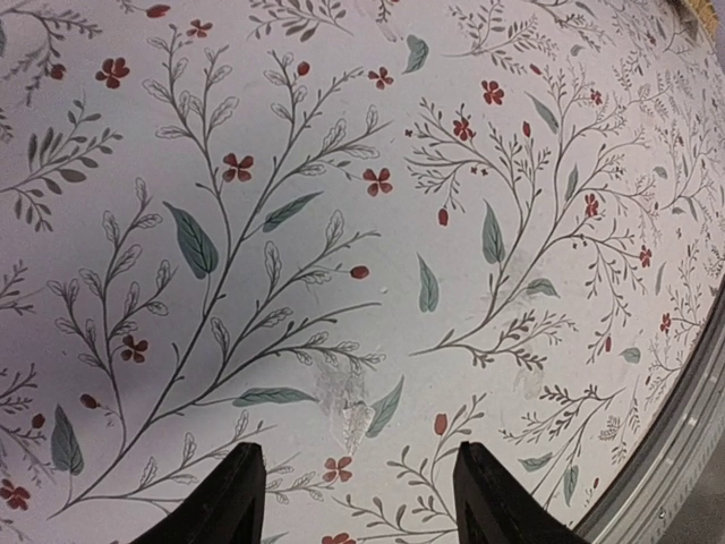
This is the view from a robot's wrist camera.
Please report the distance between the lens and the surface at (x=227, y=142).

about 153 mm

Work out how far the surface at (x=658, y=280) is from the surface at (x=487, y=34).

about 221 mm

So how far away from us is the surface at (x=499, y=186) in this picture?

about 192 mm

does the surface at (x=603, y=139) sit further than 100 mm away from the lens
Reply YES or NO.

YES

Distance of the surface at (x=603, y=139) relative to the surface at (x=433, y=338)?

about 190 mm

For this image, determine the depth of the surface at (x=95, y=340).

about 132 mm

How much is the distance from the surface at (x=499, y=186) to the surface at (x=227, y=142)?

about 136 mm

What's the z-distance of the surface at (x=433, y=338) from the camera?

about 176 mm

